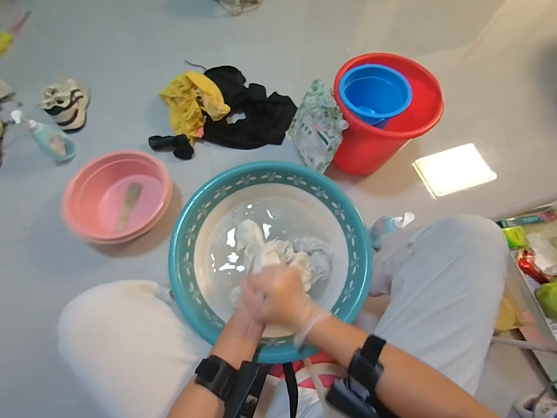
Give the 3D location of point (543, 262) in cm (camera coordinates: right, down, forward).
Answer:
(61.4, 12.5, 54.7)

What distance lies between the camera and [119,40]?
5.423 ft

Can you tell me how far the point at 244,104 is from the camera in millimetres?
952

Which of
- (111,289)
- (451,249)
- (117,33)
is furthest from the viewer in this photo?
(117,33)

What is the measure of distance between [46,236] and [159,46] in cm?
162.5

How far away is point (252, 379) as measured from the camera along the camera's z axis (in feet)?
0.965

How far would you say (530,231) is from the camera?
1.986ft

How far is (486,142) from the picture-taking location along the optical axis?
1.560 metres

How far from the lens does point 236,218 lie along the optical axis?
55.9cm

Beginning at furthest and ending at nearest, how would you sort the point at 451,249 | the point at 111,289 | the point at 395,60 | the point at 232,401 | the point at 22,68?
1. the point at 22,68
2. the point at 395,60
3. the point at 451,249
4. the point at 111,289
5. the point at 232,401

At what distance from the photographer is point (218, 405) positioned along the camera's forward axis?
0.292m

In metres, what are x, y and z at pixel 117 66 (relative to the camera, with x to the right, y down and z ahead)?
(-1.177, -1.039, 1.727)

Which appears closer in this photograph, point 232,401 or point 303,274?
point 232,401

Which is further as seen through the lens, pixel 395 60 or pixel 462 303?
pixel 395 60

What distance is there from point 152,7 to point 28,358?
2050 millimetres

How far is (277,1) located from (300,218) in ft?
6.650

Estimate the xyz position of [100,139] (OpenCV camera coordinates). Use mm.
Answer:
(-1379, -539, 1827)

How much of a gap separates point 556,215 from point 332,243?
57.3 cm

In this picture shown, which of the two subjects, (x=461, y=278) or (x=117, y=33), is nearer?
(x=461, y=278)

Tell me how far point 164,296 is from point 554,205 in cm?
93.2

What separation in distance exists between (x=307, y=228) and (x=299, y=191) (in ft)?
0.317

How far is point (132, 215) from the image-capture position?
81.7cm

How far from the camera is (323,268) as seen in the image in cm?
52.0
